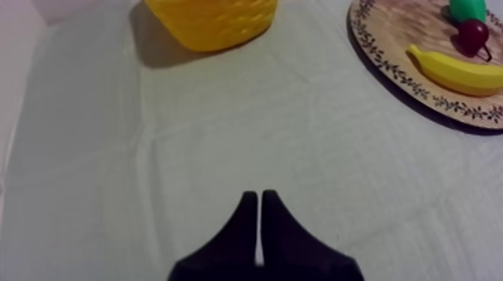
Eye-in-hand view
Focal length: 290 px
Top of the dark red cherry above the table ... 0.046 m
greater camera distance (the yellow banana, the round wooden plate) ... The round wooden plate
